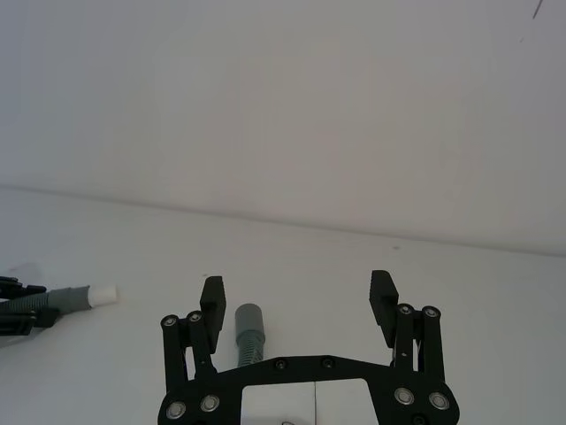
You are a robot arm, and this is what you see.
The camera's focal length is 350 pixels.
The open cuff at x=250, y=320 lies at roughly 12.7 inches from the camera.
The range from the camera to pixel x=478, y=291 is 16.9 inches.
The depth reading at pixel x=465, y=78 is 16.0 inches.
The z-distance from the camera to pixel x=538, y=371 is 13.8 inches.
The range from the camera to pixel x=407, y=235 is 22.0 inches.
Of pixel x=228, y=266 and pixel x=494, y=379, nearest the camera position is pixel x=494, y=379.
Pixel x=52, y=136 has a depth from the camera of 23.3 inches.
